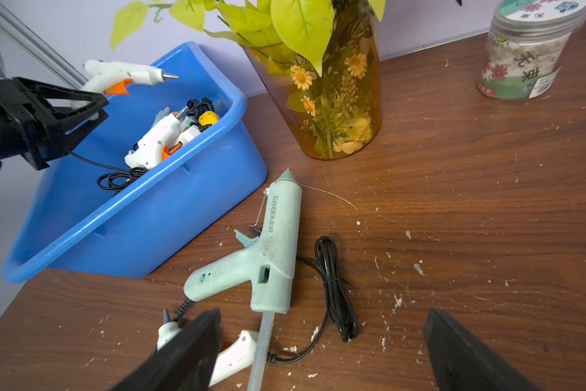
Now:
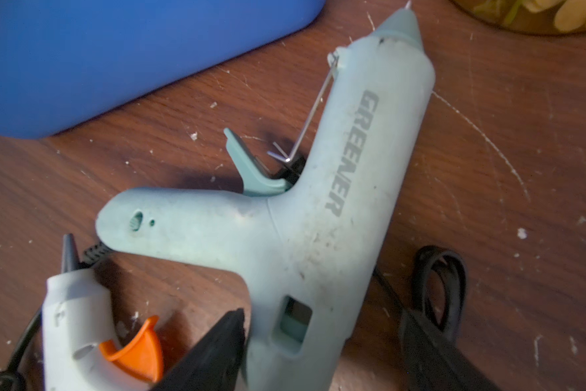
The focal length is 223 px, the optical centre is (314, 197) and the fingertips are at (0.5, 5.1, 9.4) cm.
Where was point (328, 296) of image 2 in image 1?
[273, 257]
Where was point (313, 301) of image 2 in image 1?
[269, 261]
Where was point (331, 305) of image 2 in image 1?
[275, 260]
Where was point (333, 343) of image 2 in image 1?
[280, 273]
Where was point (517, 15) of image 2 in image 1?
[333, 154]
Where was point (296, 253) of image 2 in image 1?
[262, 249]
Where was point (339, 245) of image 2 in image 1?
[274, 240]
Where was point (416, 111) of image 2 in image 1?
[293, 196]
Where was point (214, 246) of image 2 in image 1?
[235, 268]
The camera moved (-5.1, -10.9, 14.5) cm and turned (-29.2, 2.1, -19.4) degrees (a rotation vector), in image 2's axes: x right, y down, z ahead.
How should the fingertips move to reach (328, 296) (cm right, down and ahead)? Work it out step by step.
Match in image 1: (273, 257)
Lens distortion: small
Corrected for the turn = (273, 257) rotated by (29.2, -2.1, 19.4) degrees = (266, 124)
Parallax in y = 124 - 296 = -172 px
Pixels from centre = 124 - 197 = -73 px
Depth = (focal length * move down - pixels from centre * move ahead) / parallax = (223 * (-10.9) - (-73) * 14.5) / (-172) = (-2430.7 - (-1058.5)) / (-172) = -1372.2 / (-172) = 8.0 cm
Right of the camera ~ 0.5 cm
Down from the camera ~ 3.3 cm
From the fingertips = (right, down, depth) - fingertips = (0.5, 3.3, 8.0) - (0.5, 5.1, 9.4) = (0.0, -1.8, -1.4) cm
Would the fingertips close on that exact spot? no
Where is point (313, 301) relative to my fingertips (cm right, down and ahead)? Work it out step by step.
Match in image 1: (269, 261)
Lens distortion: small
Corrected for the turn = (269, 261) rotated by (29.2, -2.1, 19.4) degrees = (261, 126)
Parallax in y = 126 - 301 = -175 px
Pixels from centre = 126 - 197 = -71 px
Depth = (focal length * move down - pixels from centre * move ahead) / parallax = (223 * (-10.9) - (-71) * 14.5) / (-175) = (-2430.7 - (-1029.5)) / (-175) = -1401.2 / (-175) = 8.0 cm
Right of the camera ~ 0.0 cm
Down from the camera ~ 3.5 cm
From the fingertips = (right, down, depth) - fingertips = (0.0, 3.5, 8.0) - (0.5, 5.1, 9.4) = (-0.5, -1.6, -1.4) cm
Would the fingertips close on that exact spot? no
